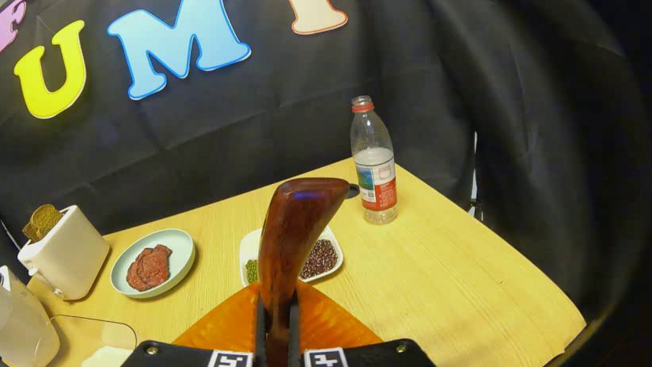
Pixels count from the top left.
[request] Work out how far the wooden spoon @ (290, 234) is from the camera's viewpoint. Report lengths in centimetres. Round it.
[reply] approximately 9 cm
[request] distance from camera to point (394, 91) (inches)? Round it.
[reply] approximately 27 in
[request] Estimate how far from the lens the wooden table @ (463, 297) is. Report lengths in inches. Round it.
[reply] approximately 9 in
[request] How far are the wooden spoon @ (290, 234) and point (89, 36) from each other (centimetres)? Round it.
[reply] approximately 91 cm
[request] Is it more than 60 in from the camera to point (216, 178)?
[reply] no
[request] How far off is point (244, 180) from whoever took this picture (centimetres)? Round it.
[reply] approximately 71 cm
